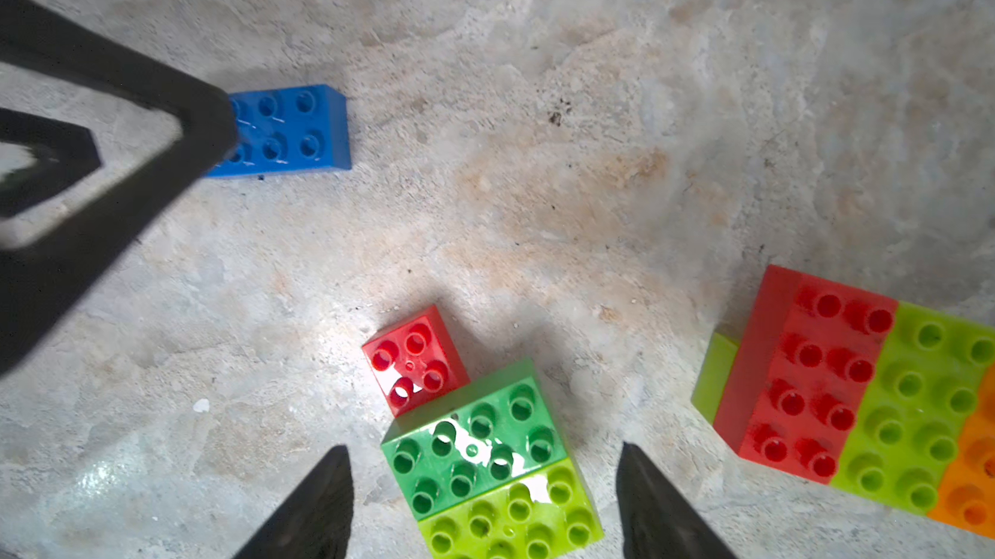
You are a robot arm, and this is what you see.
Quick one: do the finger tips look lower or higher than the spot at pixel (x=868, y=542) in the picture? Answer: higher
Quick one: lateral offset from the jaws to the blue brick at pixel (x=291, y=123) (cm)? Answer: 7.9 centimeters to the left
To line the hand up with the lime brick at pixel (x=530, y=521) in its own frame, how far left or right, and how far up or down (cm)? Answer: 1.8 centimeters to the right; 7.0 centimeters down
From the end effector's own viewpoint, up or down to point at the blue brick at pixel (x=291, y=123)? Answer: up
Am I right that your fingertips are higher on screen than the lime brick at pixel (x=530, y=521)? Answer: yes
